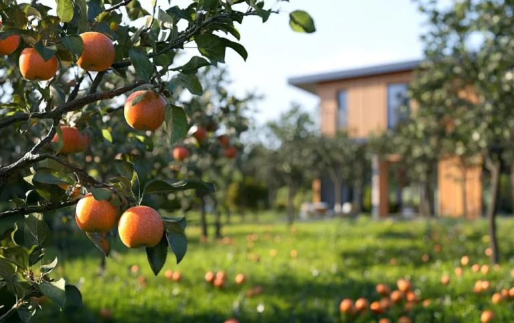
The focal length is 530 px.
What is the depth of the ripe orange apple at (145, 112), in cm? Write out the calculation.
Edge pixels: (123, 110), (165, 110)
Actual span ≈ 12.5 cm
Apparent span = 165 − 123 = 42 px
Depth = focal length × actual span / apparent span = 530 × 12.5 / 42 = 157.7 cm
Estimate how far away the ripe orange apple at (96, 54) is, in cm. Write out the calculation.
Edge pixels: (96, 31), (96, 71)
Actual span ≈ 12.1 cm
Apparent span = 71 − 31 = 40 px
Depth = focal length × actual span / apparent span = 530 × 12.1 / 40 = 160.3 cm
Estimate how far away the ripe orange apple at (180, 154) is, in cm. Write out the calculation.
Edge pixels: (172, 153), (189, 153)
Actual span ≈ 12.8 cm
Apparent span = 189 − 172 = 17 px
Depth = focal length × actual span / apparent span = 530 × 12.8 / 17 = 399.1 cm
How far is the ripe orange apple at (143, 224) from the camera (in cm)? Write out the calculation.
Edge pixels: (117, 226), (164, 226)
Actual span ≈ 12.8 cm
Apparent span = 164 − 117 = 47 px
Depth = focal length × actual span / apparent span = 530 × 12.8 / 47 = 144.3 cm
